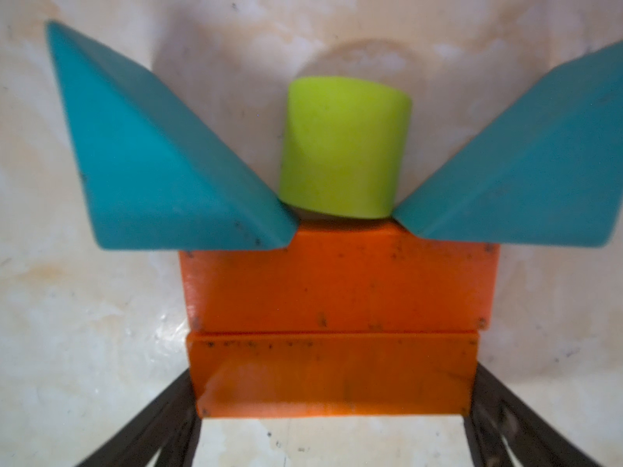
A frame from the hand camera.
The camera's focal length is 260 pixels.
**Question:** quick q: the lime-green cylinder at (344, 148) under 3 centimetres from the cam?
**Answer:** No

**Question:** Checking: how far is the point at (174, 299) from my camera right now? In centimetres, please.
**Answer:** It's about 9.4 centimetres away.

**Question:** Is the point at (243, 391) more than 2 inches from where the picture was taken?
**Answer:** Yes

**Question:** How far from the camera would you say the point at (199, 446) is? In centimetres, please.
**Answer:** Approximately 10.8 centimetres.

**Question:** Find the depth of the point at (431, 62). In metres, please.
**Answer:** Roughly 0.075 metres from the viewpoint.

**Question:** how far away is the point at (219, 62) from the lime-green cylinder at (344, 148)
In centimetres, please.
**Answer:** My estimate is 4.6 centimetres.

